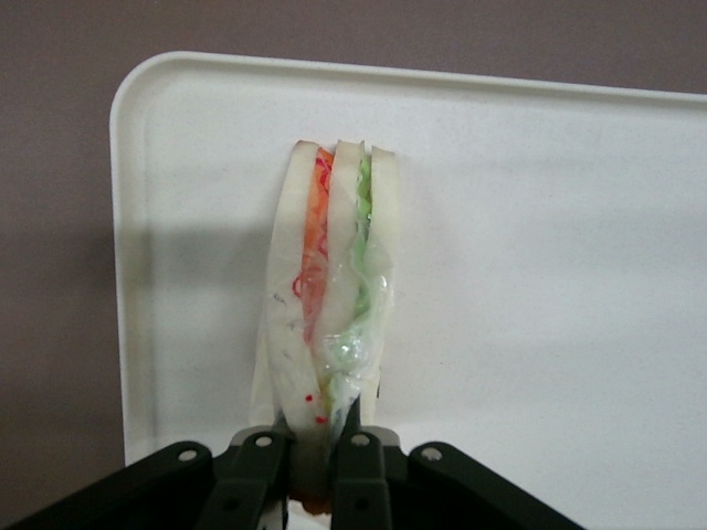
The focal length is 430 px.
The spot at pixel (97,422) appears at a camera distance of 22.4 cm.
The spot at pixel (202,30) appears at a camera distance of 19.4 cm.
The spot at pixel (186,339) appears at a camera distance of 21.7 cm.
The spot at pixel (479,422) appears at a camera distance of 24.0 cm.
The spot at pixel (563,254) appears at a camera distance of 22.6 cm.
